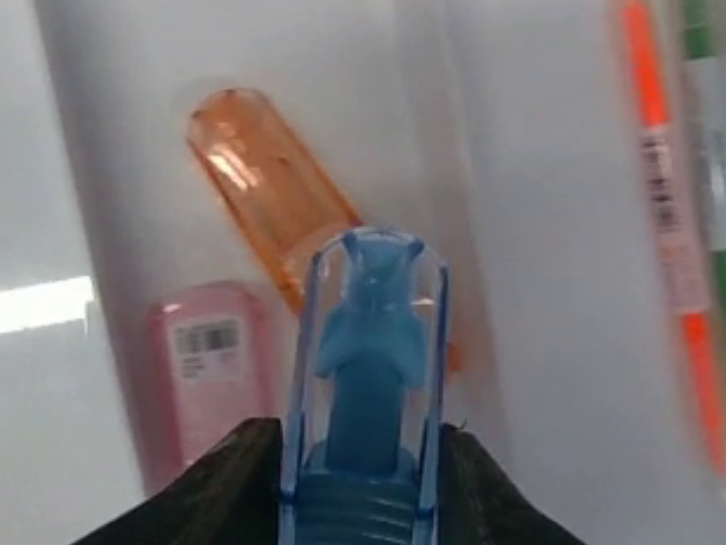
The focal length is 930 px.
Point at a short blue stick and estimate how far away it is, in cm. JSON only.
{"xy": [364, 333], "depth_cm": 13.6}
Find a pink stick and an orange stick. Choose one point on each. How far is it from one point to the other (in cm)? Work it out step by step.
Pink stick: pixel (203, 381), depth ~ 20.6 cm
Orange stick: pixel (269, 187), depth ~ 20.7 cm
Difference in the image plane ~ 4.5 cm
Depth difference = 20.7 - 20.6 = 0.1 cm
Distance = sqrt(difference in the image plane**2 + depth difference**2) = sqrt(4.5**2 + 0.1**2) = 4.5 cm
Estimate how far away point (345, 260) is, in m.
0.135
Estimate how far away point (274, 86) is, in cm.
21.5
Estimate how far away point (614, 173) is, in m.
0.235
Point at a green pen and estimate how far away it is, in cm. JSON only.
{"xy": [703, 74], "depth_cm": 23.4}
